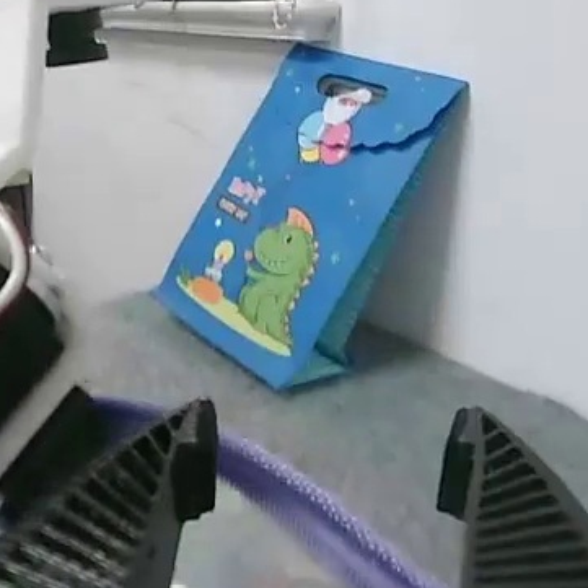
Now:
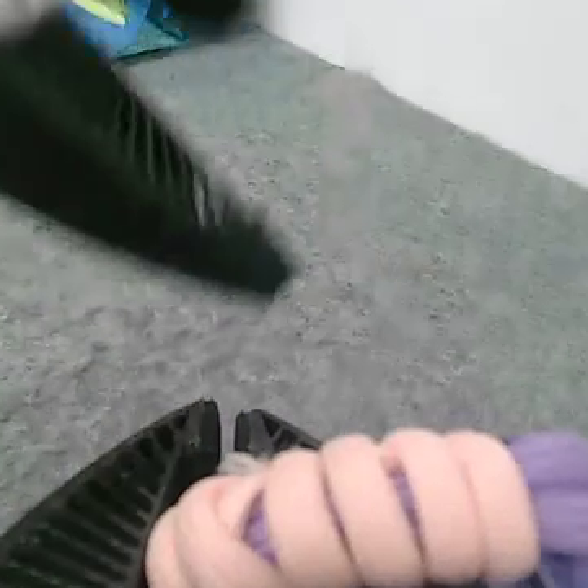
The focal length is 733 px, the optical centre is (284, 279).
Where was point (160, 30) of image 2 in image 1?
[325, 357]
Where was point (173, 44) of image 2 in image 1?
[339, 371]
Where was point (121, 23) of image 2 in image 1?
[286, 353]
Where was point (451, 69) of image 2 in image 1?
out of view
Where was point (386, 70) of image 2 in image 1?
[579, 397]
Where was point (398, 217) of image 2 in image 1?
out of view
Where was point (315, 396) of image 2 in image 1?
out of view
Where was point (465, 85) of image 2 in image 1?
out of view
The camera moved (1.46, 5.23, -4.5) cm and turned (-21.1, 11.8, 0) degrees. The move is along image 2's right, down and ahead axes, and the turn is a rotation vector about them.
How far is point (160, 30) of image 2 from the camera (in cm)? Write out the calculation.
Same point in image 1: (325, 357)
Lens distortion: small
With the camera's turn undone = (325, 357) rotated by (21.1, -11.8, 0) degrees = (170, 81)
Parallax in y = 81 - 30 = 51 px
Pixels from centre = 81 - 279 = -198 px
Depth = (focal length × move down - pixels from centre × move ahead) / parallax = (733 × 5.23 - (-198) × (-4.5)) / 51 = (3833.59 - 891) / 51 = 2942.59 / 51 = 57.7 cm
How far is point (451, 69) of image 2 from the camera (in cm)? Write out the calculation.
Same point in image 1: out of view, so can't triangulate
Depth ≈ 55.6 cm
